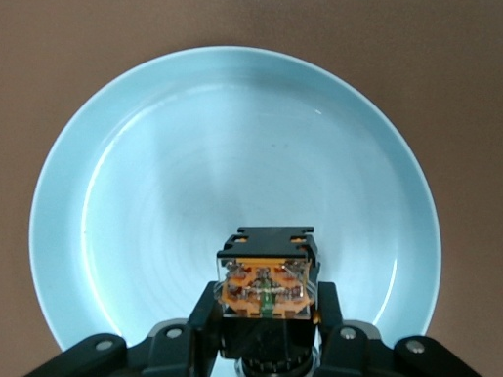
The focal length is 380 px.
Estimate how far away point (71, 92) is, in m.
0.185
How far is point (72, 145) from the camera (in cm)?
16.9
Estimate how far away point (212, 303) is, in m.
0.140
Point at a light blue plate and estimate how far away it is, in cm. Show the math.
Location: (207, 142)
Endpoints: (34, 199), (429, 194)
Size in the image = √((429 − 34)² + (199 − 194)²) = 395 px
True size ≈ 17.5 cm
Distance from the camera = focal length × true size / size in the image = 380 × 17.5 / 395 = 16.8 cm
